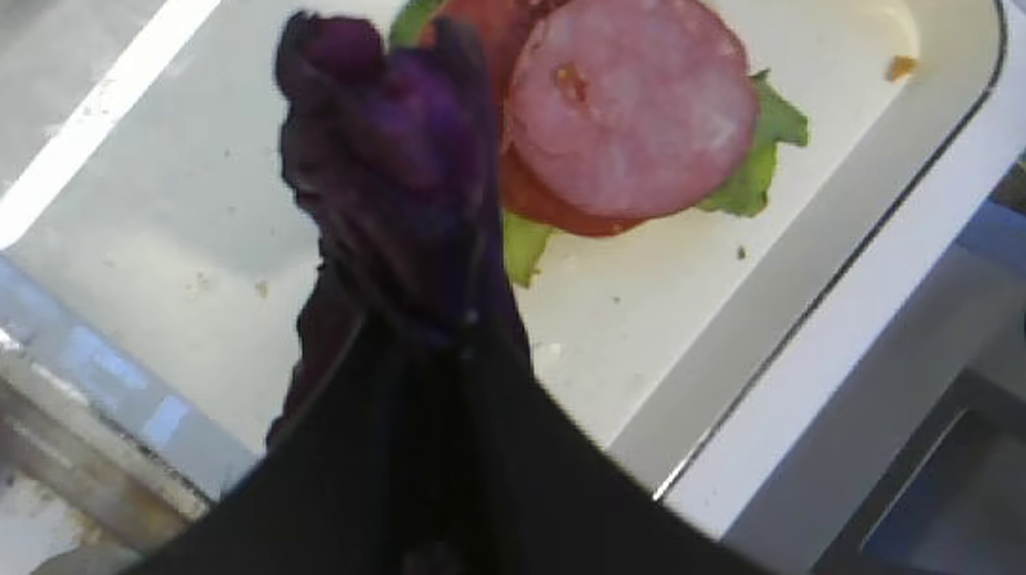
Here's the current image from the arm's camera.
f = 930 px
Q: Tell me the distance from the viewpoint to the red slice at [631, 103].
(1) 5.1 inches (2) 2.7 inches (3) 17.4 inches (4) 9.4 inches
A: (4) 9.4 inches
Q: To pick up the red slice at [631, 103], how wide is it across?
(1) 1.7 inches (2) 2.4 inches
A: (2) 2.4 inches
